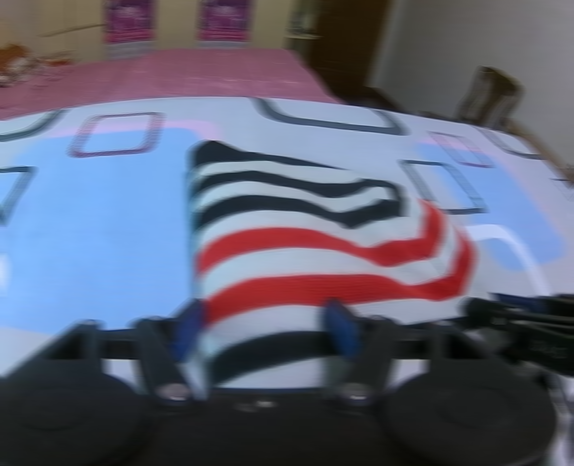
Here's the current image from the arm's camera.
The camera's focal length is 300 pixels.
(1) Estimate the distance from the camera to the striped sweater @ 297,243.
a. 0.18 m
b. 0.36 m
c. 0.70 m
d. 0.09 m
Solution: a.
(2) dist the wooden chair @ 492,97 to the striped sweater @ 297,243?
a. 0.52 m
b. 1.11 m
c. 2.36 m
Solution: c.
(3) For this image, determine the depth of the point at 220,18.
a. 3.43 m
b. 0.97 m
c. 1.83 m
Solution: c.
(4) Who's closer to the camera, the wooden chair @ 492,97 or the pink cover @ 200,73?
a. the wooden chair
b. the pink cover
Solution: b.
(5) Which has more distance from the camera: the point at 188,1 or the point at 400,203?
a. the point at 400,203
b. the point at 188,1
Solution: b.
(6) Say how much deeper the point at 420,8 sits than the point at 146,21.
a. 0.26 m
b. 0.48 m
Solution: b.
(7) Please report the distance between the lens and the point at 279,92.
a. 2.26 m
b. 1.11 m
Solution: b.
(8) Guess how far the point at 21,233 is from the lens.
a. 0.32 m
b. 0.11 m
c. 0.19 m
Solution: c.
